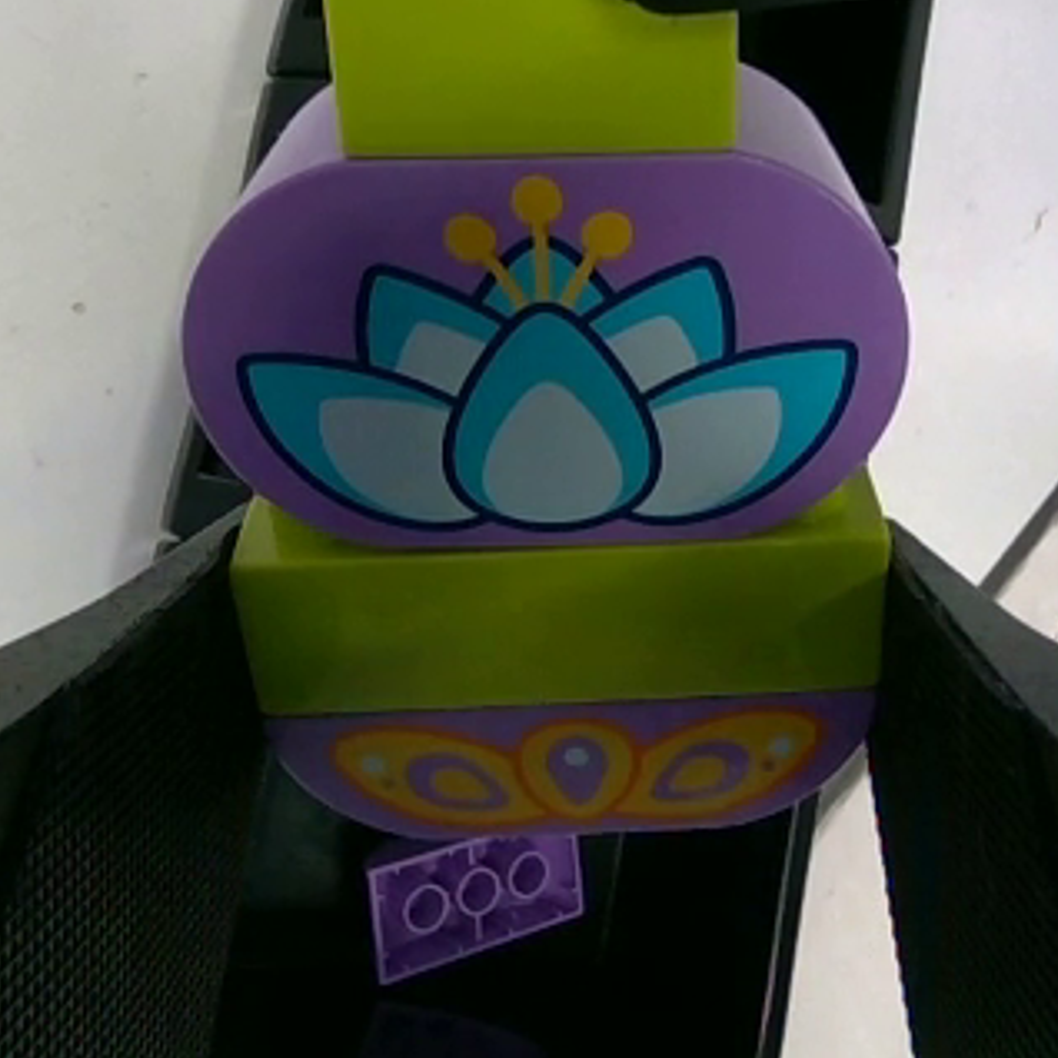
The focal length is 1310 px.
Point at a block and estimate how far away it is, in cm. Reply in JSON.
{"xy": [477, 896], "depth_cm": 36.4}
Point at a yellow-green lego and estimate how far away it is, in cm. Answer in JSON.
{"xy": [773, 613], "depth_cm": 12.7}
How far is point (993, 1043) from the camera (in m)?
0.094
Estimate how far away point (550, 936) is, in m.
0.391
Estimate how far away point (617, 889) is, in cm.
40.7
